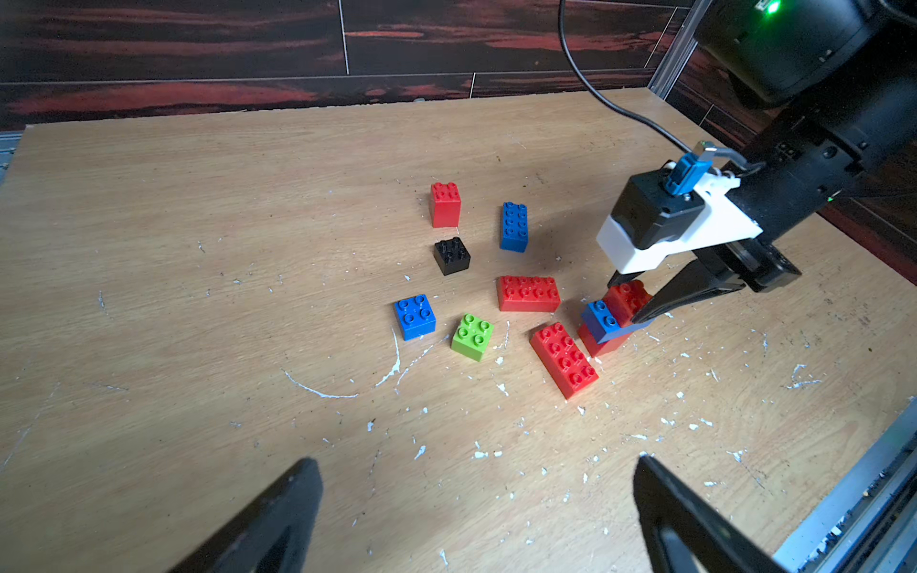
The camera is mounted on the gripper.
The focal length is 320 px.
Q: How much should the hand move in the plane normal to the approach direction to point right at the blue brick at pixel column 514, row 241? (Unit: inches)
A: 2.2 inches to the right, 1.6 inches down.
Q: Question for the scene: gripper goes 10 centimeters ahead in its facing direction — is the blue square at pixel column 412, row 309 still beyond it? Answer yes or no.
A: Yes.
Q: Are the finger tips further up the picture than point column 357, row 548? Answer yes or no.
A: Yes.
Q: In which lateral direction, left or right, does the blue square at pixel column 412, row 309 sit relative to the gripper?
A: Left.
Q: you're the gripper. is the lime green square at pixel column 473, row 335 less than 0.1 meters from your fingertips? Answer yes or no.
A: No.
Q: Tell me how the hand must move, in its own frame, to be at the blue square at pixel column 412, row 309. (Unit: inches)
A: 2.1 inches to the left, 2.7 inches down, 8.0 inches forward.
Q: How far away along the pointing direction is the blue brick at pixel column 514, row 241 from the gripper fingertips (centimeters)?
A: 30.9 centimeters.
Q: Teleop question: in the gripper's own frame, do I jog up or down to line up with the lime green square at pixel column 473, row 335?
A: Down.
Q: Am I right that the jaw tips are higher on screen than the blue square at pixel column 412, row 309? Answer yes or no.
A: No.
